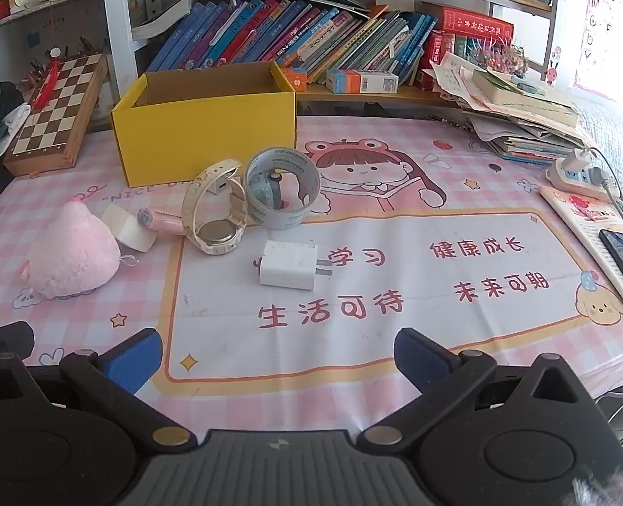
The open yellow box located at (207, 128) appears at a camera distance of 42.2cm.
The distance between the camera and the power strip located at (581, 175) comes out to 50.1cm.
Looking through the camera, the pink plush toy located at (69, 258) is about 26.6cm away.
Seen from the camera, the small white tape roll located at (130, 226) lies at a depth of 32.1cm.
Relative to the cream watch located at (214, 214), the spot at (24, 62) is further back by 23.9cm.
The large white charger located at (289, 265) lies at roughly 32.1cm from the camera.
From the viewpoint of this photo, the spot at (330, 362) is 27.7cm away.
